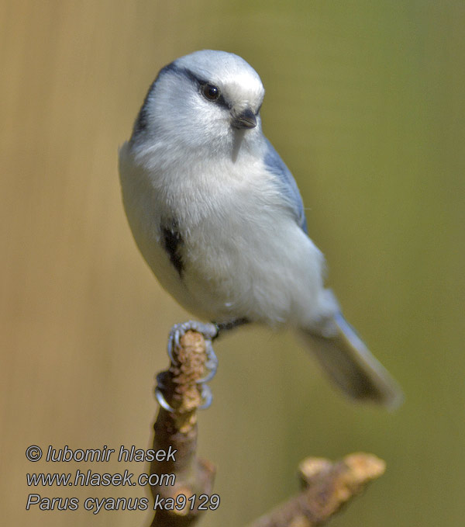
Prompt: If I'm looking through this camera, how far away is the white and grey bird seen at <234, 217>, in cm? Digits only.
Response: 19.7

